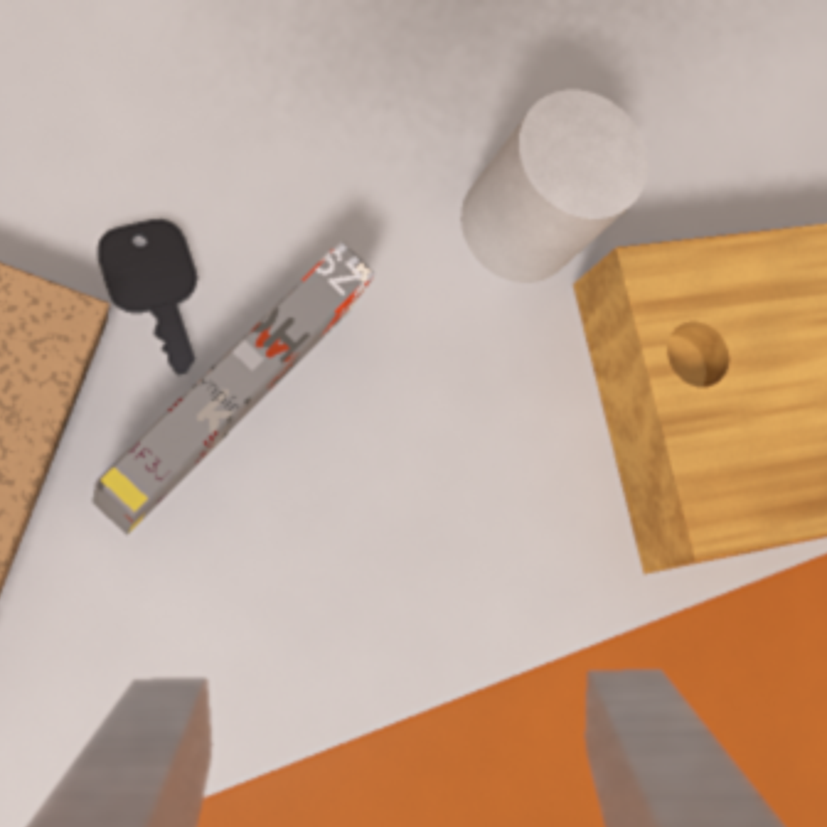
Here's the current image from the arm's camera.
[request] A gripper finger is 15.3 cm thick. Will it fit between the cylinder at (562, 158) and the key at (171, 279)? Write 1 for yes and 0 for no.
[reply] 0
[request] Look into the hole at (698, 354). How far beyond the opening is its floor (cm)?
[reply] 1.3 cm
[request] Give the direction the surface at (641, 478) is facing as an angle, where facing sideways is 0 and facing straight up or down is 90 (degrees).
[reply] 0 degrees
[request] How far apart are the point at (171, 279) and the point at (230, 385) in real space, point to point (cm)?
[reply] 4.9 cm
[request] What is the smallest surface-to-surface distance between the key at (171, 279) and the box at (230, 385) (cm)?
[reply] 0.7 cm
